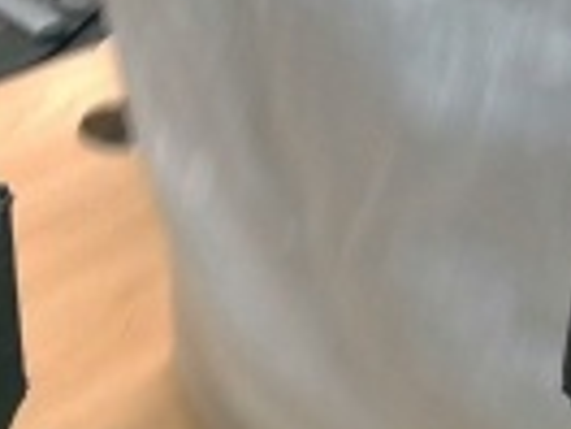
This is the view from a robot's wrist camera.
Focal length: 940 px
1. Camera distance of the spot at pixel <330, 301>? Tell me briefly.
Approximately 21 cm.
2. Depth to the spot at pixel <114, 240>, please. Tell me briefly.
46 cm.
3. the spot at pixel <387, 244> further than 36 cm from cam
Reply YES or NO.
NO
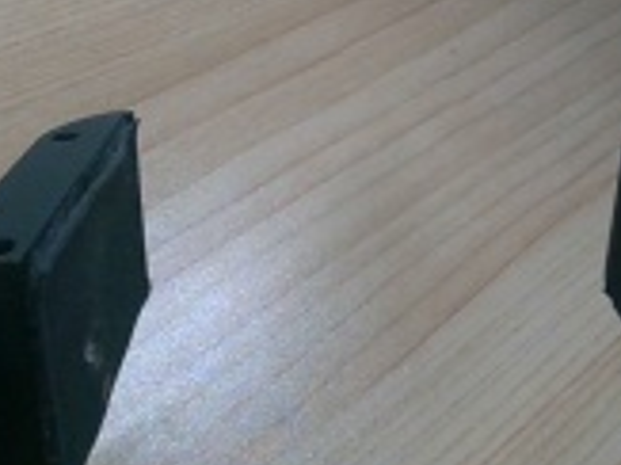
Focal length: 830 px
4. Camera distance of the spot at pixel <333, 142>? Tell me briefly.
Approximately 18 cm.
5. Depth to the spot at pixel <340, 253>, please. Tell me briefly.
17 cm.
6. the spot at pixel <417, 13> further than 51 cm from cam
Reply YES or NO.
NO
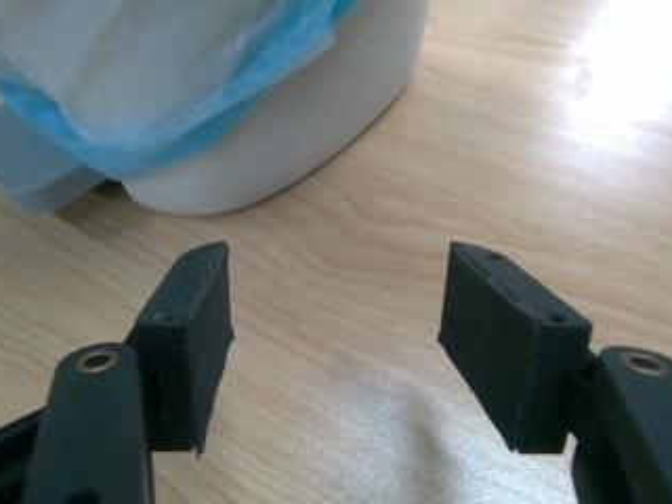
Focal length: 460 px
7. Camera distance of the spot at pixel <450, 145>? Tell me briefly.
Approximately 20 cm.
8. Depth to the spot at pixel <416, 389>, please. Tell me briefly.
13 cm.
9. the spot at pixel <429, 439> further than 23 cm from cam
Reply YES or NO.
NO
